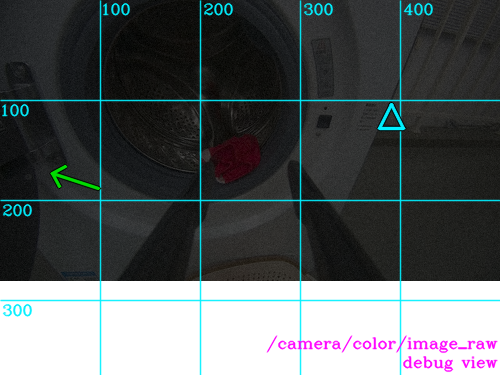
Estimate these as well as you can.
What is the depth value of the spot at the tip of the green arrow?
Approximately 10.7 inches
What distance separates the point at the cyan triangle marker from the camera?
Approximately 61.2 inches
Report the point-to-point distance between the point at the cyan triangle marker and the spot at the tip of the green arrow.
Approximately 77.0 inches
